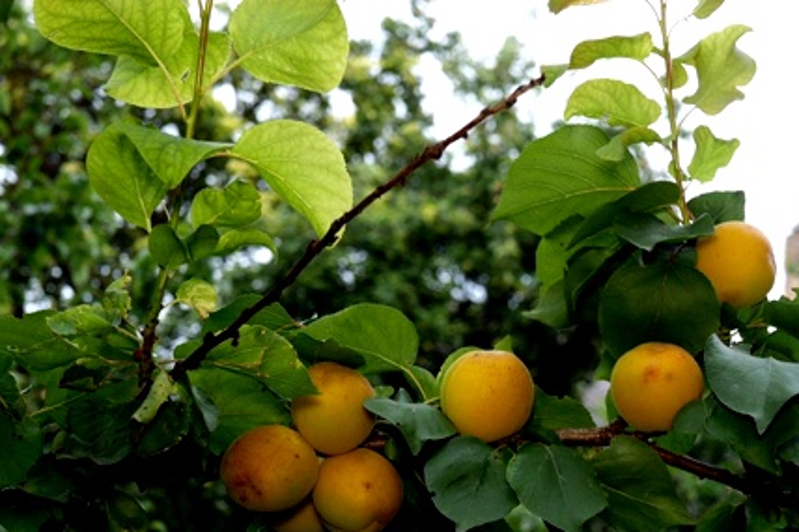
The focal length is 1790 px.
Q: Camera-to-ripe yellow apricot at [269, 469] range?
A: 794 mm
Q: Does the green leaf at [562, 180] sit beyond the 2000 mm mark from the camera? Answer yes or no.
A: no
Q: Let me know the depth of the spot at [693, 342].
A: 819 mm
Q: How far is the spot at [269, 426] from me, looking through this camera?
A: 815 mm
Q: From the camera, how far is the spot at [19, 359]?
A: 777 mm
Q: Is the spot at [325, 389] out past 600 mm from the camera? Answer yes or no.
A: yes
